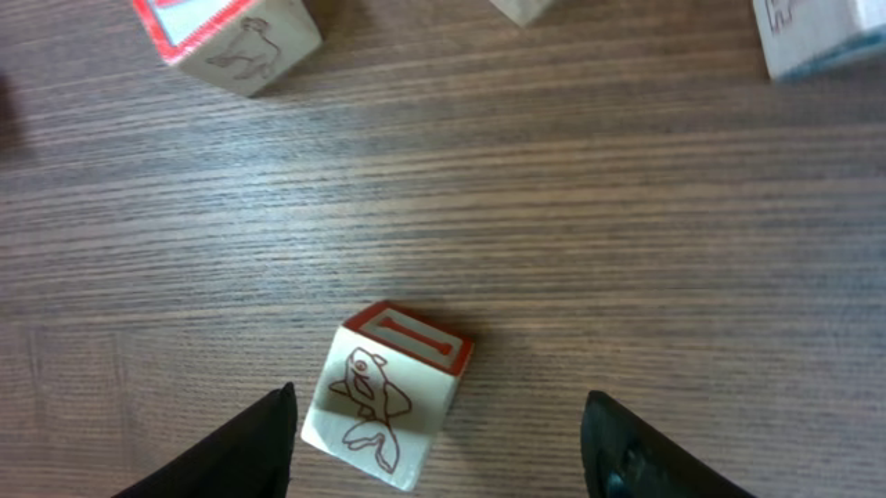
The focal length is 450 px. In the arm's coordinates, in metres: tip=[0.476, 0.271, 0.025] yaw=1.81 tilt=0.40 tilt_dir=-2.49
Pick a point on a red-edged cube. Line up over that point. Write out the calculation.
Red-edged cube: pixel (395, 394)
Spot straight below the gripper: (439, 409)
Gap right in the picture ≈ -0.010 m
Gap up in the picture ≈ 0.002 m
Picture right, in the arm's axes = (cos(yaw), sin(yaw)) = (cos(1.81), sin(1.81)) = (-0.237, 0.972)
Picture up, in the arm's axes = (-sin(yaw), cos(yaw)) = (-0.972, -0.237)
Move = gap right * picture right + gap up * picture up = -0.010 * (-0.237, 0.972) + 0.002 * (-0.972, -0.237) = (0.000, -0.010) m
New position = tip + move = (0.476, 0.271) + (0.000, -0.010) = (0.476, 0.261) m
Distance to move = sqrt(0.000^2 + (-0.010)^2) = 0.010 m
Already lined up (within 0.02 m)? 0.010 < 0.02, so yes
